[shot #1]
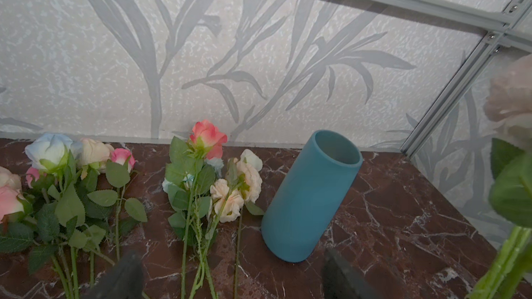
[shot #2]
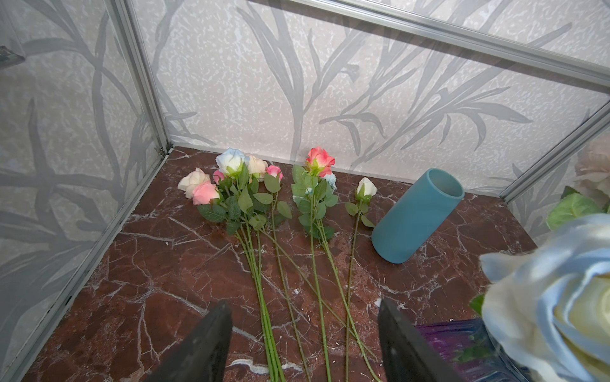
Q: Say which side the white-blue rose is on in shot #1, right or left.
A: Left.
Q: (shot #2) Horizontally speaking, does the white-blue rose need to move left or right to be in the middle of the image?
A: Left.
